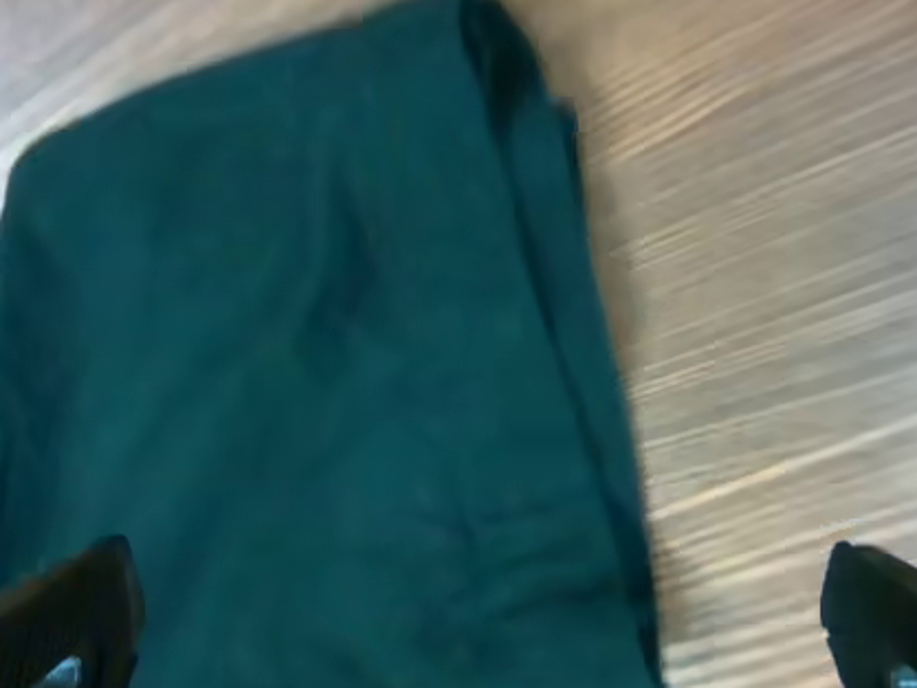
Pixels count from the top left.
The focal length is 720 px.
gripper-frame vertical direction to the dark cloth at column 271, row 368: down
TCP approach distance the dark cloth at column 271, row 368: 18.0 centimetres
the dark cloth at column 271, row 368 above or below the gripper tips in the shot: above
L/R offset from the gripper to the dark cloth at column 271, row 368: 9.2 centimetres to the left
